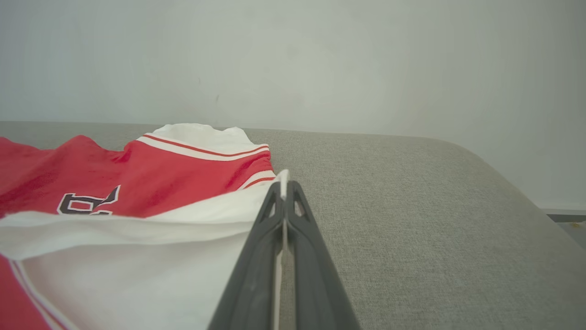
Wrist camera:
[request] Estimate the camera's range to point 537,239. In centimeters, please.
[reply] 20.8 centimeters
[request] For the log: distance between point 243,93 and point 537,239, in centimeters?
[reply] 52.1 centimeters
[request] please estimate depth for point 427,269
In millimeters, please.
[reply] 171 millimeters
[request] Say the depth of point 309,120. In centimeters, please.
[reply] 52.6 centimeters
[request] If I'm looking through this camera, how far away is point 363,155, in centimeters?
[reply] 30.7 centimeters
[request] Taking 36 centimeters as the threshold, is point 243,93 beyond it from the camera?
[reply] Yes
